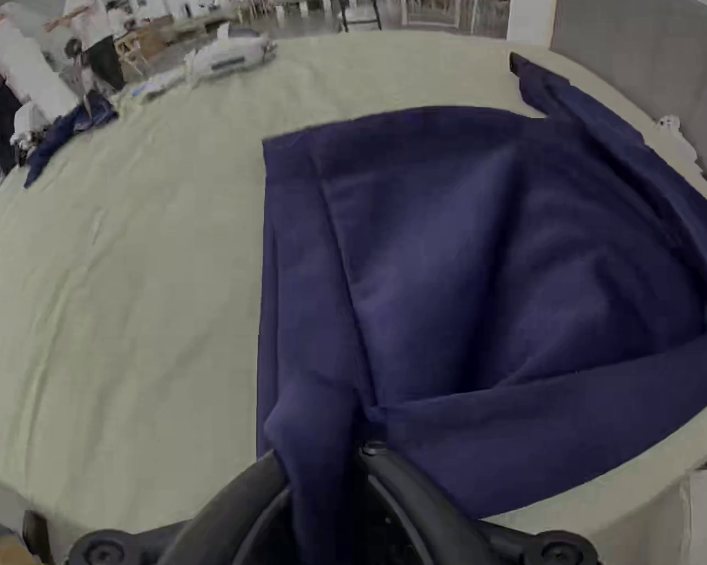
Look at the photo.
Between the surface at (205, 538) and the surface at (501, 491), the one that lies farther from the camera is the surface at (501, 491).
The distance from the camera to the surface at (311, 332) is 17 centimeters.
From where the picture was taken, the surface at (491, 468) is about 11 centimeters away.
Measured from the camera, the farther of the surface at (208, 488) and the surface at (242, 173) is the surface at (242, 173).
The surface at (205, 184) sits 30 centimeters from the camera.
In the real scene, the surface at (491, 468) and the surface at (208, 488) are separated by 15 centimeters, point to point.
